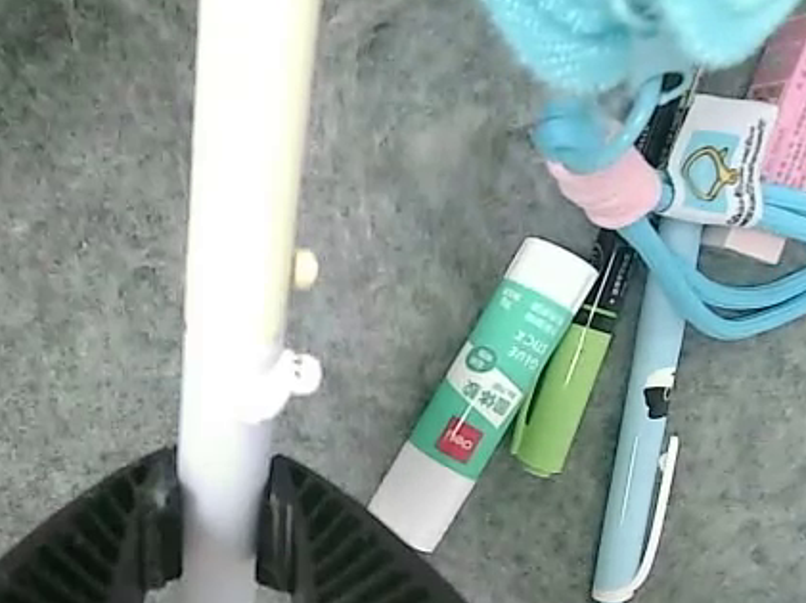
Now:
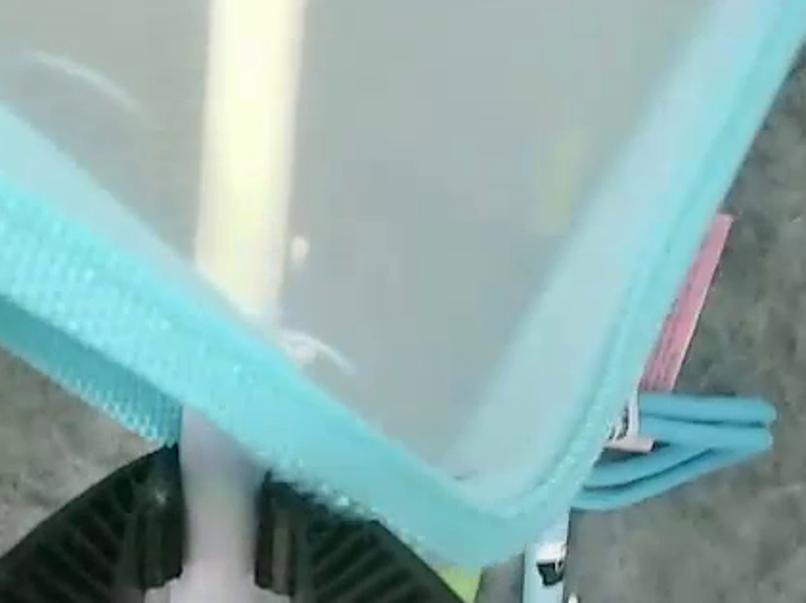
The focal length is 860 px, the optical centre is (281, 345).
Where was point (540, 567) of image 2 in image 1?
[647, 393]
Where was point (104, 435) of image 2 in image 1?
hidden
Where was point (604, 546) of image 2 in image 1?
[703, 391]
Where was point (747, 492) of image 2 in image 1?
out of view
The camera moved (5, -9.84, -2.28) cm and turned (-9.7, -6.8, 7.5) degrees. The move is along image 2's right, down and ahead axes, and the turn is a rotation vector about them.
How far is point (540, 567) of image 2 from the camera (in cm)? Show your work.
Same point in image 1: (647, 393)
Lens distortion: small
Corrected for the turn = (647, 393) rotated by (9.7, 6.8, -7.5) degrees = (773, 187)
Parallax in y = 187 − 567 = -380 px
Pixels from centre = 187 − 345 = -158 px
Depth = (focal length × move down − pixels from centre × move ahead) ÷ parallax = (860 × (-9.84) − (-158) × (-2.28)) ÷ (-380) = (-8462.4 − 360.24) ÷ (-380) = -8822.64 ÷ (-380) = 23.2 cm
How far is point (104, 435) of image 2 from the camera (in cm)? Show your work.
Same point in image 1: hidden, so can't triangulate
Estimated depth ≈ 22.6 cm
